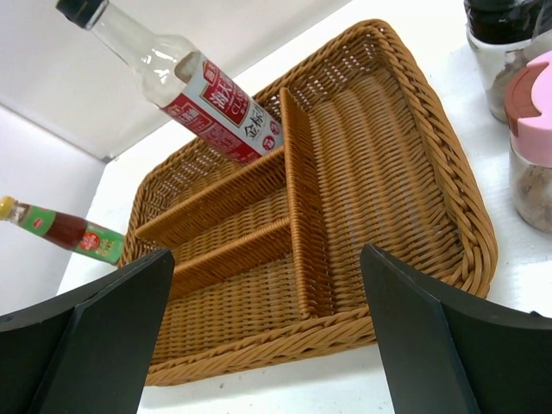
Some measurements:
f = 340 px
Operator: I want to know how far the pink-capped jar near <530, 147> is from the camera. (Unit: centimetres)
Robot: around 16.3 cm
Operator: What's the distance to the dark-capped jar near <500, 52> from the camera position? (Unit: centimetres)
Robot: around 20.5 cm
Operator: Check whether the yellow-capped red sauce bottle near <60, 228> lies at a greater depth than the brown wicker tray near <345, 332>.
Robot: yep
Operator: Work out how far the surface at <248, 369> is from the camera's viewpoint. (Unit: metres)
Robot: around 0.315 m
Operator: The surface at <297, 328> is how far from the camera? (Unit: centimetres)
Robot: around 23.0 cm
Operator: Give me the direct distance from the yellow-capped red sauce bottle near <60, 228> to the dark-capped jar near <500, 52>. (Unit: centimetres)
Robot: around 54.7 cm
